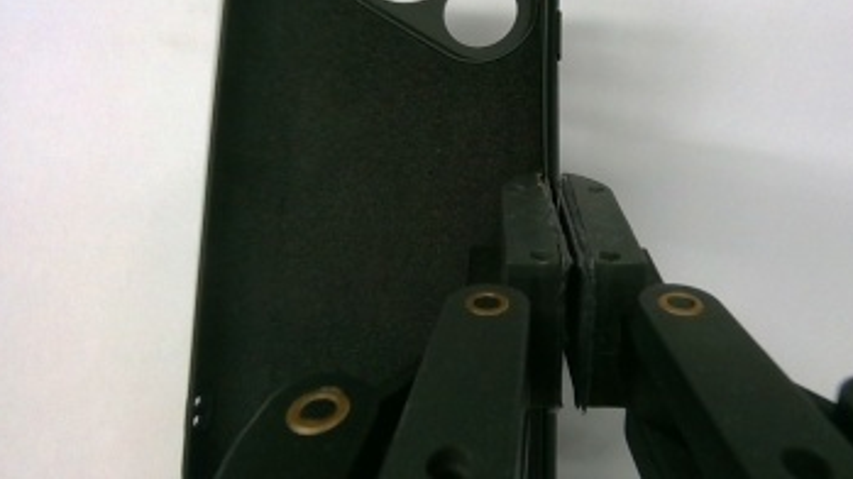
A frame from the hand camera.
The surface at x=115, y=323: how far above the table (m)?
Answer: 0.000 m
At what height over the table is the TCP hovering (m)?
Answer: 0.041 m
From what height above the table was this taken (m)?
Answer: 0.148 m
